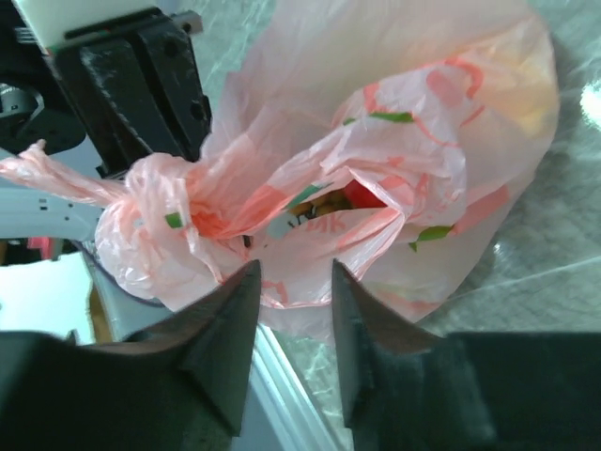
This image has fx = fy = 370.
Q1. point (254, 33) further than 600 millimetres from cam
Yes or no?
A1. no

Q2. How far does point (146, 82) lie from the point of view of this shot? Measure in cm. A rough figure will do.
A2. 19 centimetres

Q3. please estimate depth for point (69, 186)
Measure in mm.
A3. 185 millimetres

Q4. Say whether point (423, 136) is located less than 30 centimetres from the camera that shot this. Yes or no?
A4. yes

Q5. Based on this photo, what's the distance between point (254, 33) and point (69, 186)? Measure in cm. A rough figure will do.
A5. 37 centimetres

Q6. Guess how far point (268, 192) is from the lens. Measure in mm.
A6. 180 millimetres

